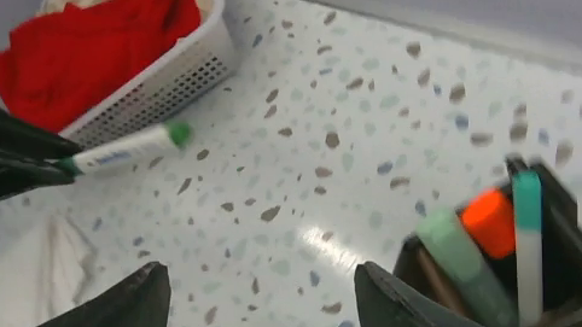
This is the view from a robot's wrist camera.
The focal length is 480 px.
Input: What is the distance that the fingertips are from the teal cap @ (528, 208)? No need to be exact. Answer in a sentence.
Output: I'd put it at 167 millimeters.
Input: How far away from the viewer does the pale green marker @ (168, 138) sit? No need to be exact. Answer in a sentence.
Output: The pale green marker @ (168, 138) sits about 228 millimeters away.
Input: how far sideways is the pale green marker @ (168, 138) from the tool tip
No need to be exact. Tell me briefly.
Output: About 45 millimeters left.
